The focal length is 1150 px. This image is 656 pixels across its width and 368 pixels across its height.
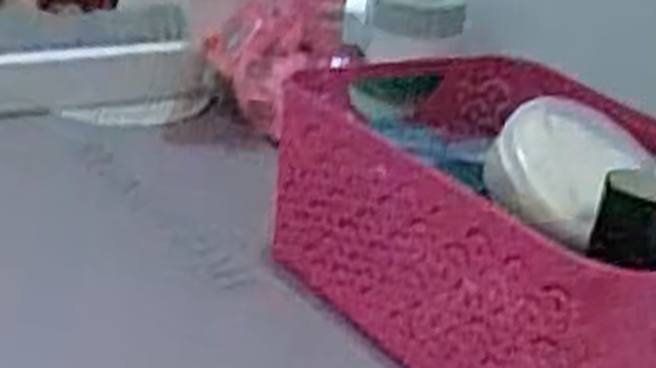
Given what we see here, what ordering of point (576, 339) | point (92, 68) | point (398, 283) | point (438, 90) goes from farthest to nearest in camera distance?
point (92, 68), point (438, 90), point (398, 283), point (576, 339)

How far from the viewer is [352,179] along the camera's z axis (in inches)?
21.71

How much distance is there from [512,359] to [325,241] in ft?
0.43

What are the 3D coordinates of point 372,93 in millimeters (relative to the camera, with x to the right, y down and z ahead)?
(26, -53, 672)

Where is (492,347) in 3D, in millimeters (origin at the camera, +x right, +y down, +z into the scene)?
(67, 66, 478)

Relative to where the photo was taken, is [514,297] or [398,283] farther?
[398,283]

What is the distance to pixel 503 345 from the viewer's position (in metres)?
0.47

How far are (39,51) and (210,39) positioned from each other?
0.12 m

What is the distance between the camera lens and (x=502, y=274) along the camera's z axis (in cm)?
46.5

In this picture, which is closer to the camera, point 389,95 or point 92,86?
point 389,95

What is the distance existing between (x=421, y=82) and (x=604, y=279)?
10.18 inches

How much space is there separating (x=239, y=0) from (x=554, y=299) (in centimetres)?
39.0

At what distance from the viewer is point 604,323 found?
43.5 centimetres

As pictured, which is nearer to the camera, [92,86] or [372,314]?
[372,314]

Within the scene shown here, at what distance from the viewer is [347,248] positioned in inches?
21.82

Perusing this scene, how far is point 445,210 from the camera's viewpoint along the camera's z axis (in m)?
0.48

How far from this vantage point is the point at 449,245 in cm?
48.7

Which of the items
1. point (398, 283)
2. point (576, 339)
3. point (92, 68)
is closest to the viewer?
point (576, 339)

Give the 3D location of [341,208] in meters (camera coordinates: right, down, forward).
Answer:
(0.006, 0.012, 0.558)

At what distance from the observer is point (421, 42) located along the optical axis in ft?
2.17

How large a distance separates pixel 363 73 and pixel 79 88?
19.7cm

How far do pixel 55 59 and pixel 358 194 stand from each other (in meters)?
0.28

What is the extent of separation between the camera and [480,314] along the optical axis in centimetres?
48.0
